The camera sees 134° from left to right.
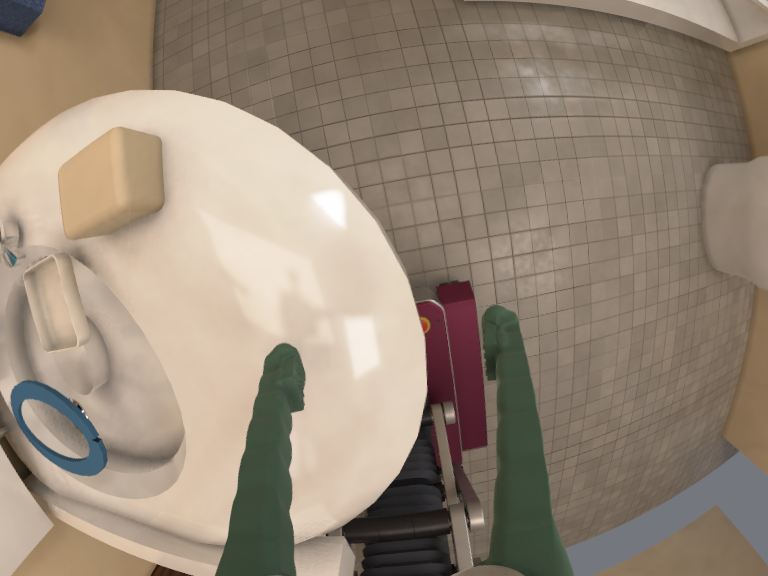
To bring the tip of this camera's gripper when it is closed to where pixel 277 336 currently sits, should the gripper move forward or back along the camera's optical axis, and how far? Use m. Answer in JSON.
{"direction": "forward", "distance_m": 0.038}

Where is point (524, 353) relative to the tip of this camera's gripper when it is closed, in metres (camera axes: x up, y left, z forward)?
(0.006, -0.050, -0.056)

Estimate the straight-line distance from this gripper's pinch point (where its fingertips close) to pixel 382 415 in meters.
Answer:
0.10

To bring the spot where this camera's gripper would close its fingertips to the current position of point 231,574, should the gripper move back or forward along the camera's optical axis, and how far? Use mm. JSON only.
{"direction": "back", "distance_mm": 128}

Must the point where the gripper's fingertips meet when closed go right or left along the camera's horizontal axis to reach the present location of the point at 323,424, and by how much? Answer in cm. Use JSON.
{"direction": "left", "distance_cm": 4.8}

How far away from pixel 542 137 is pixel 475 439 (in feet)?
3.56

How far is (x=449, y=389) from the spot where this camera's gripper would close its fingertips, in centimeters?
80.0

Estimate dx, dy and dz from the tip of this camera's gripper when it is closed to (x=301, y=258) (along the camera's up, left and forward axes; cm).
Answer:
(5.0, 5.6, 3.2)

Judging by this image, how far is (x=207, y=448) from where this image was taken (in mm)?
248

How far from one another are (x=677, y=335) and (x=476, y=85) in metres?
1.46

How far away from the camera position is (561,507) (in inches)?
53.94

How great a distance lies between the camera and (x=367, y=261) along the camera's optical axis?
22.7cm

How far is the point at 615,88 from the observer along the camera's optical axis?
2.984ft

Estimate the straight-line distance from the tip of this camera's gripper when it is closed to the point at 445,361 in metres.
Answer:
0.75

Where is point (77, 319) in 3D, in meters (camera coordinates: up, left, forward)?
(-0.027, 0.267, 0.195)

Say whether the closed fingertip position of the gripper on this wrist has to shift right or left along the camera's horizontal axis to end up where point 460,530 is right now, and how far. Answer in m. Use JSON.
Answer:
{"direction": "right", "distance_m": 0.105}

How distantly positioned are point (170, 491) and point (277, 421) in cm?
33.9

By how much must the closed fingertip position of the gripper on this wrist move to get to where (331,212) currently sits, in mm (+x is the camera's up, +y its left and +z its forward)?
(83, 40, 49)

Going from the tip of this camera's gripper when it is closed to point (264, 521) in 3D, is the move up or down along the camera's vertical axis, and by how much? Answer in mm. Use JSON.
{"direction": "down", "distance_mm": 22}

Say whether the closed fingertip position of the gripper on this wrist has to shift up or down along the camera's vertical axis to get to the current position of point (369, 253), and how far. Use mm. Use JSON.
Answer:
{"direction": "up", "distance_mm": 55}
